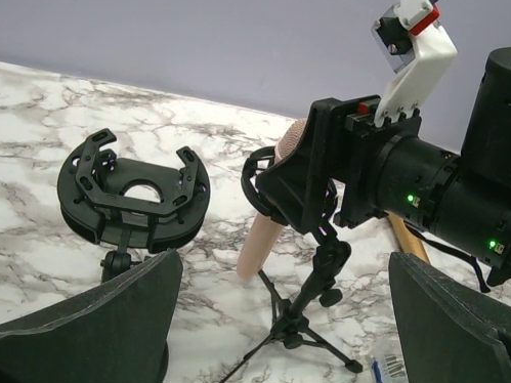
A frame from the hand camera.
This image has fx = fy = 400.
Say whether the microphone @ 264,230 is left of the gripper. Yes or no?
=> Yes
